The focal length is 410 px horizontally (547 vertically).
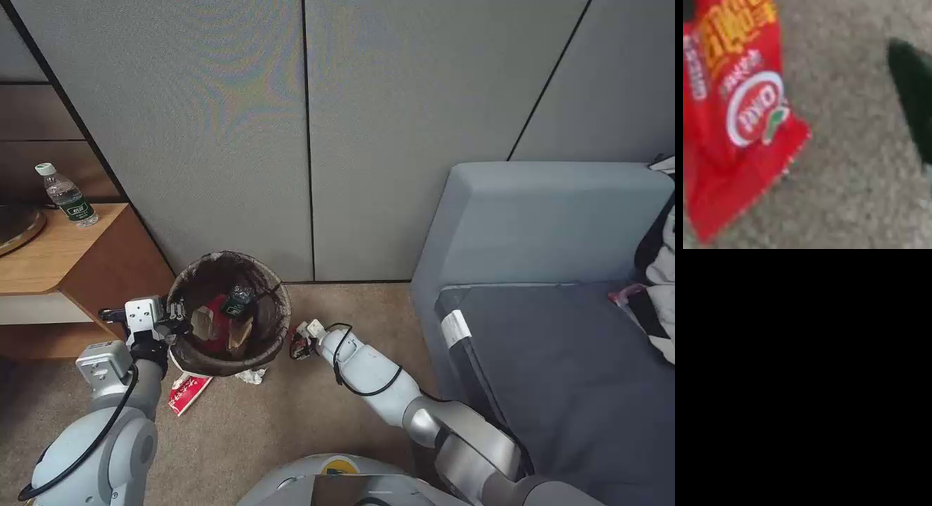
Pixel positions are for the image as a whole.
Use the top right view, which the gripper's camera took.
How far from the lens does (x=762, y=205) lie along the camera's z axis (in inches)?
4.90

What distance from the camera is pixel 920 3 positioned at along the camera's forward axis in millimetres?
144

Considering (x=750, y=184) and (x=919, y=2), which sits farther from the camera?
(x=919, y=2)

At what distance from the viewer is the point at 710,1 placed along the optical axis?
0.110 m

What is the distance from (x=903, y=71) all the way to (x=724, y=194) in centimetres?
5.5

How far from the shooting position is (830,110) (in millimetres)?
133

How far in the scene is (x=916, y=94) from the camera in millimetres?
116

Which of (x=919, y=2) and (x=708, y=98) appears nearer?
(x=708, y=98)

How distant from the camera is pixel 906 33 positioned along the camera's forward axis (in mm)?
142

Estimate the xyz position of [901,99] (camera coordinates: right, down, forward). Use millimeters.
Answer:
(25, -6, 124)

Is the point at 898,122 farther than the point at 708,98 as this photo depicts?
Yes

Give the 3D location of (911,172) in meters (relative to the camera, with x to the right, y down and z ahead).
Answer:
(0.030, 0.010, 0.137)

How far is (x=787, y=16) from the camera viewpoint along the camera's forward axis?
0.431ft

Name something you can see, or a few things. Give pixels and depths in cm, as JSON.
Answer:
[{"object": "red packet", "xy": [726, 48], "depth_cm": 11.3}]

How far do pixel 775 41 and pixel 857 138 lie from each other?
0.035m

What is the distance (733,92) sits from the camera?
11.4cm

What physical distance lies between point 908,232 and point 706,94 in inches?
2.68
